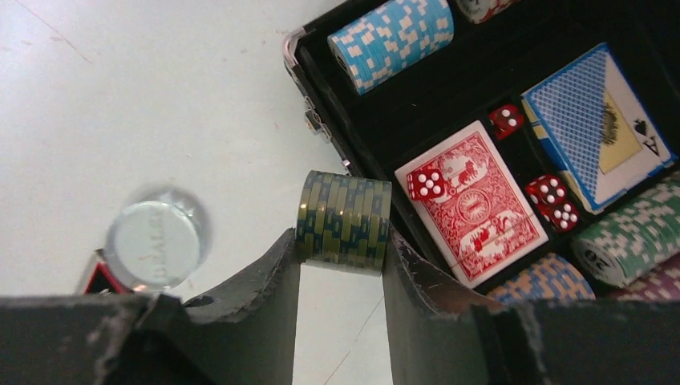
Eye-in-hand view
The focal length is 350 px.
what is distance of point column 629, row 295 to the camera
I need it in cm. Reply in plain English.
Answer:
In camera coordinates, point column 629, row 295 has a depth of 21.5 cm.
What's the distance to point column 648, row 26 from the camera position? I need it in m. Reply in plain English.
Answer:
Along the camera's viewing axis, point column 648, row 26 is 0.209 m out.
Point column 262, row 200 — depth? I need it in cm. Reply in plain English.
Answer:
Point column 262, row 200 is at a depth of 24.4 cm.
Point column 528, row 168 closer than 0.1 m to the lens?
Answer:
No
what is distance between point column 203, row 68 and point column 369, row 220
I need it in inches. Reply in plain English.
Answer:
In the real scene, point column 203, row 68 and point column 369, row 220 are separated by 7.3 in, point to point.
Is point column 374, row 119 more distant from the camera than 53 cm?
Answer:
No
